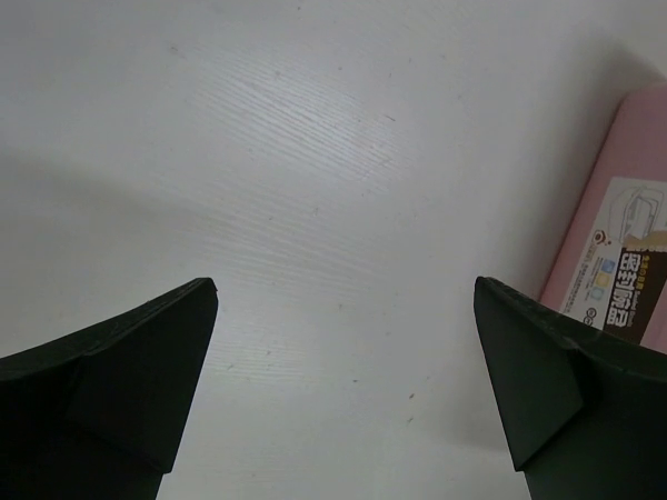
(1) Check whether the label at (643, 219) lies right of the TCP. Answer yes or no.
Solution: yes
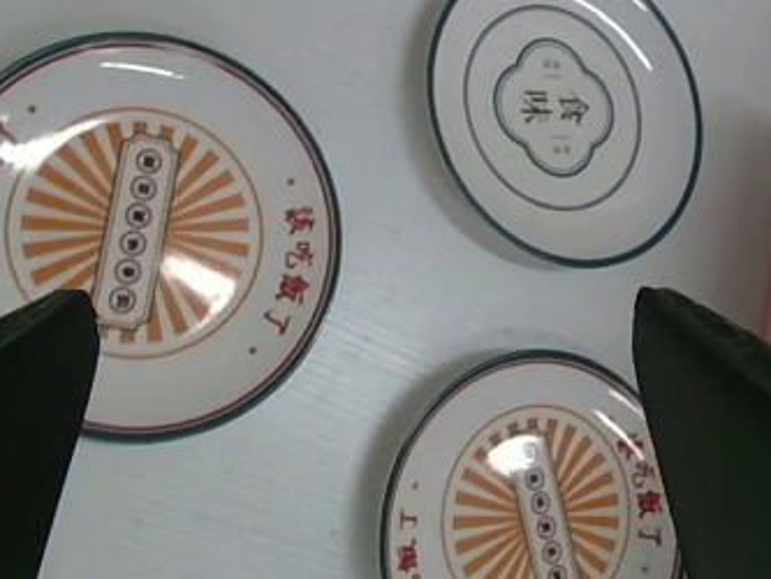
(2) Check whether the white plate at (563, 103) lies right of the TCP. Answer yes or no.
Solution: yes
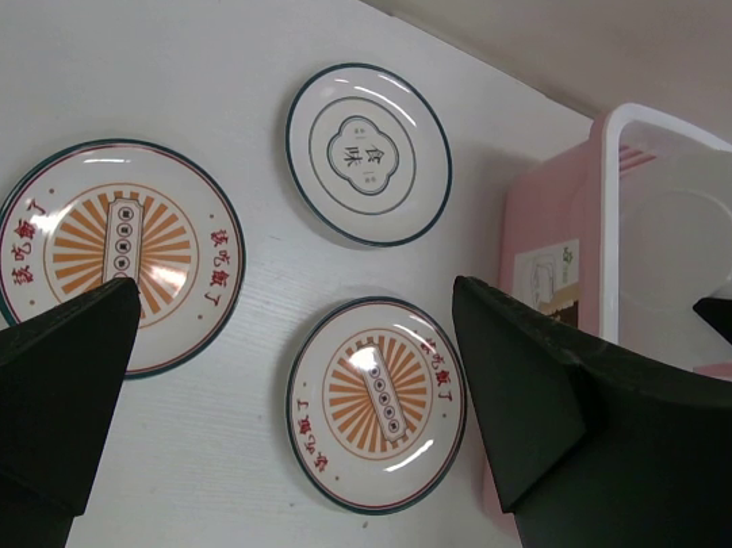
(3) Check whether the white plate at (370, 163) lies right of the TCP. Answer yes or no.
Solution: yes
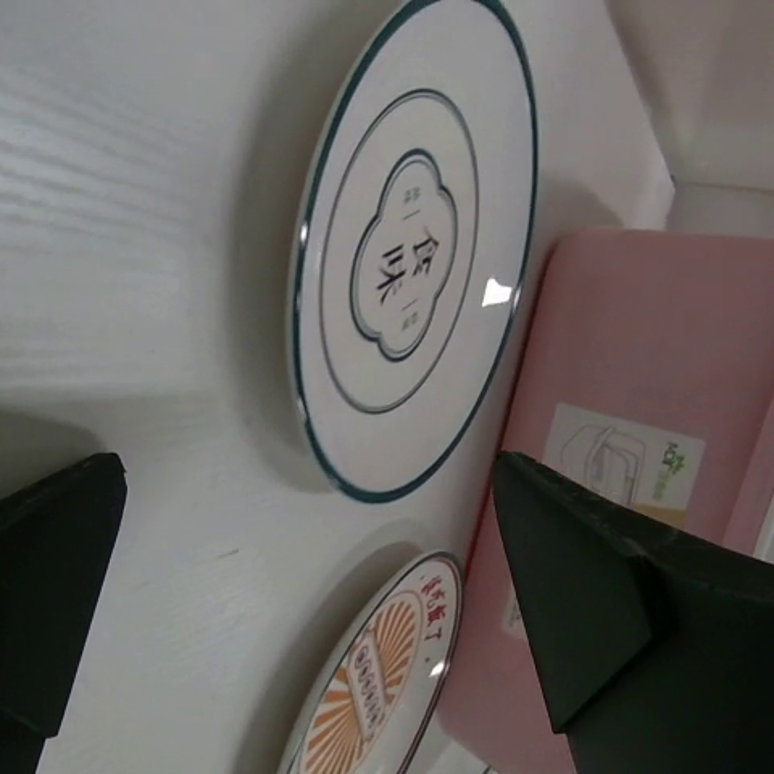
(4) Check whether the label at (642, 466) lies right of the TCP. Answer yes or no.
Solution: yes
